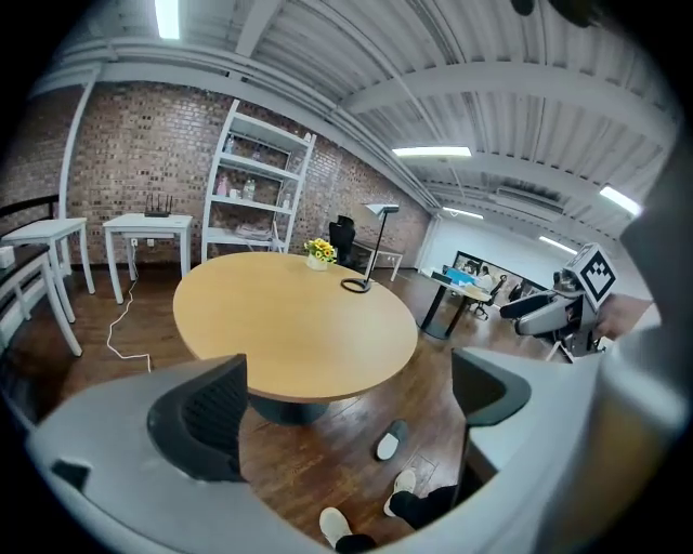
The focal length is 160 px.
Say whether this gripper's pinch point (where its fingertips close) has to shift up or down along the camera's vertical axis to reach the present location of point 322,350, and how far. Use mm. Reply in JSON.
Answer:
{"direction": "down", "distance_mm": 153}

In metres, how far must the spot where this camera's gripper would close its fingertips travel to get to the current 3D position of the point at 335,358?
0.34

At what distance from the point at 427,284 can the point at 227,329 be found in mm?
5479

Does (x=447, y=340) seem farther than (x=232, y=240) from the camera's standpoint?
Yes

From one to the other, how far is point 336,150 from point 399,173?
5.568 feet

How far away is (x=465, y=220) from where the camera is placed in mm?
5206

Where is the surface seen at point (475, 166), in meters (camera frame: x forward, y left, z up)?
(2.096, -2.167, 1.870)

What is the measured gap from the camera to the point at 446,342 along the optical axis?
6.640 ft

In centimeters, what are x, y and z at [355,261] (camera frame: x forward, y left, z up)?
(290.0, -10.2, 23.3)

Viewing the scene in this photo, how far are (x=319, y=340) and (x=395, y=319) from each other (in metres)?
0.38

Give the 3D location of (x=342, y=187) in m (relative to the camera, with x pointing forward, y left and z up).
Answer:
(3.050, 0.146, 1.737)

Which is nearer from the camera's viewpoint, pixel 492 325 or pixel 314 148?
pixel 314 148

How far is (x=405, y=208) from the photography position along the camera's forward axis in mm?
4740

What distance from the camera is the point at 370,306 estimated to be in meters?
0.76

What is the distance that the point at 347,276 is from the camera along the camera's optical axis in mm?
1056

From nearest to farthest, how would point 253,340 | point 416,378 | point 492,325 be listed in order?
point 253,340 < point 416,378 < point 492,325

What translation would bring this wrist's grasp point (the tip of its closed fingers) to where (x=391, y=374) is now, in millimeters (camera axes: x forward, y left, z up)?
(284, -103, -218)

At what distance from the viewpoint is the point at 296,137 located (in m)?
1.54

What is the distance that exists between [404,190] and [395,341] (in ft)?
15.96

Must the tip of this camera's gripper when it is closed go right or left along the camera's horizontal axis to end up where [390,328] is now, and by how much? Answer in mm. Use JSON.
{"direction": "right", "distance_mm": 152}

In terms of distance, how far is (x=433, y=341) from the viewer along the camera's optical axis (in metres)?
1.99

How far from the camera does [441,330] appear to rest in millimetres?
2290

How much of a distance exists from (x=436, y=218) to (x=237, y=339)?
23.702ft

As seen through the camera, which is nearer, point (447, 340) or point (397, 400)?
point (397, 400)

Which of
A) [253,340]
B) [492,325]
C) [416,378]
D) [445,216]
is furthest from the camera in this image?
[445,216]

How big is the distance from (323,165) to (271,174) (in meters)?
1.04

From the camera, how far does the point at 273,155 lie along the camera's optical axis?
200.5 centimetres
